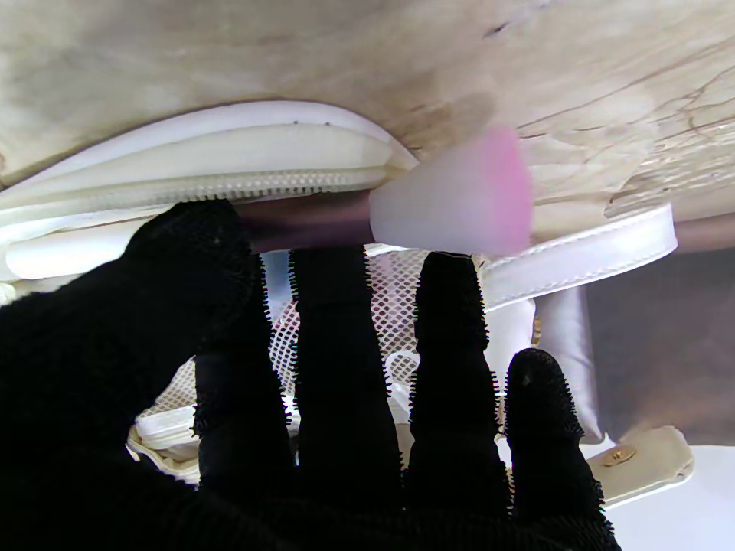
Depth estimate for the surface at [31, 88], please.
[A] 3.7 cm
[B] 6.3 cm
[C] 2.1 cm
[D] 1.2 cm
B
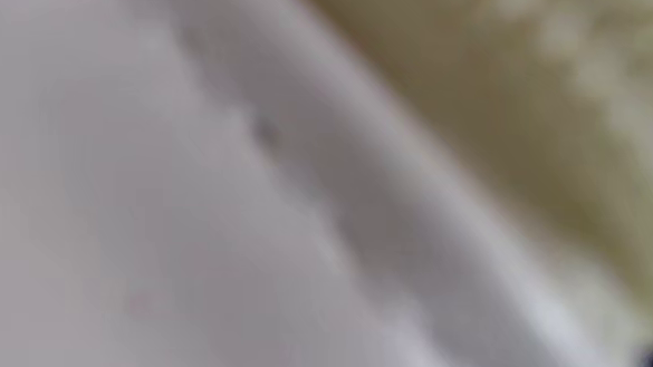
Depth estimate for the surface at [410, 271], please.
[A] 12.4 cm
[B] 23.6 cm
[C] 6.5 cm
C
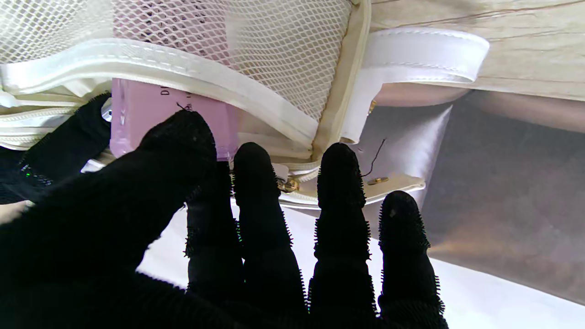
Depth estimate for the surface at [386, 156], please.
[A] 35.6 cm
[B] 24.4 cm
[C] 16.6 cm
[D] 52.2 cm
A
